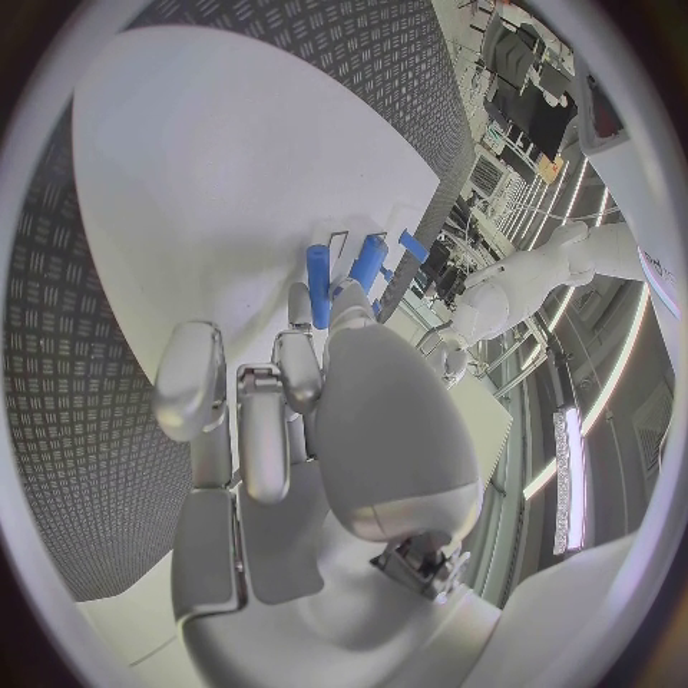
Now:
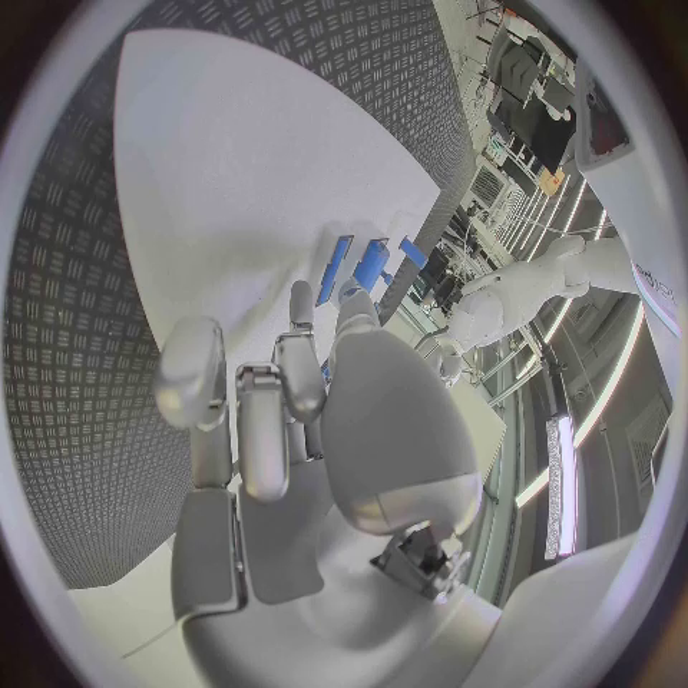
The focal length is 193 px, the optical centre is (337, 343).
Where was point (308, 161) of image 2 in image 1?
[292, 153]
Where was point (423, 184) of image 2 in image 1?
[423, 175]
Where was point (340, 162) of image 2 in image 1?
[329, 152]
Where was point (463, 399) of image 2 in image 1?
[468, 392]
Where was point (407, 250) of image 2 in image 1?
[407, 243]
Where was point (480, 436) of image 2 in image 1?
[486, 429]
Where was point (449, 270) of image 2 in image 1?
[450, 261]
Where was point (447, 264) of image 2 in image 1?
[449, 256]
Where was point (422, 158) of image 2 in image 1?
[419, 146]
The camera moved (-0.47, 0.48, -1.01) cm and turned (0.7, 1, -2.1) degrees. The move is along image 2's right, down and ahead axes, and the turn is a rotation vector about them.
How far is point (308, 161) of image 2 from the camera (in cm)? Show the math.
Same point in image 1: (292, 153)
Lens distortion: too large to triangulate
Depth ≈ 8.2 cm
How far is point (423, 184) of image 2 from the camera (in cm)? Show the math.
Same point in image 1: (423, 175)
Lens distortion: too large to triangulate
Depth ≈ 20.7 cm
